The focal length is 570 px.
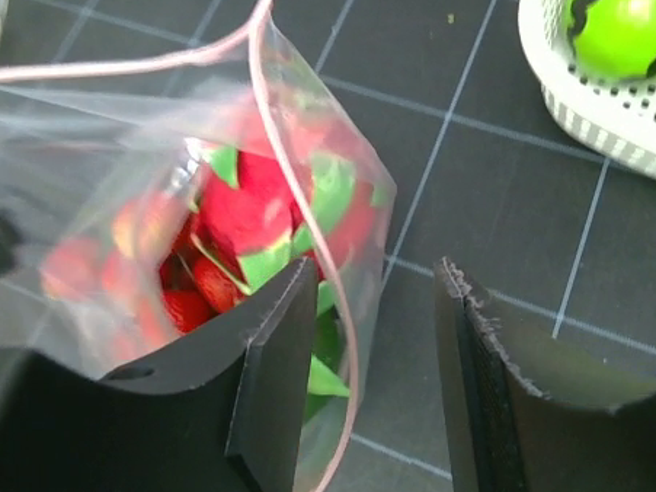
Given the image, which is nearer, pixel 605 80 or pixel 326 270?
pixel 326 270

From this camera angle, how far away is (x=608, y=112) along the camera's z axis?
27.3 centimetres

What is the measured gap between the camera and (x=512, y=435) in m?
0.06

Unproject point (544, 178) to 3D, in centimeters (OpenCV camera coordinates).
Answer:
(14.1, -4.4, 35.8)

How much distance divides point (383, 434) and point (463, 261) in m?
0.12

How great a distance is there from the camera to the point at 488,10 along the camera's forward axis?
0.40 metres

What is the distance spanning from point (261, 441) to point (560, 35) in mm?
333

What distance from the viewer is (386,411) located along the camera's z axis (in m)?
0.34

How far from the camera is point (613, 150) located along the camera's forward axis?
32.8 centimetres

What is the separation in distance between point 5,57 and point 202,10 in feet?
0.55

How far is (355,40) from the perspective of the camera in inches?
16.25

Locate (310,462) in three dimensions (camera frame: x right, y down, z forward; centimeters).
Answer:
(-0.9, 12.6, 34.5)

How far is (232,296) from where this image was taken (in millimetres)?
294

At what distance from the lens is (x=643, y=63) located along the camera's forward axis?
0.30m

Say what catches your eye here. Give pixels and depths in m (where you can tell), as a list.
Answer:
- black gridded mat [498, 208]: 0.359 m
- zip-top bag [104, 149]

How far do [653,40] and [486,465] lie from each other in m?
0.31

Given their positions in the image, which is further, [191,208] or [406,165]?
[406,165]

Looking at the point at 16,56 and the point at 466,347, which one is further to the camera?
the point at 16,56
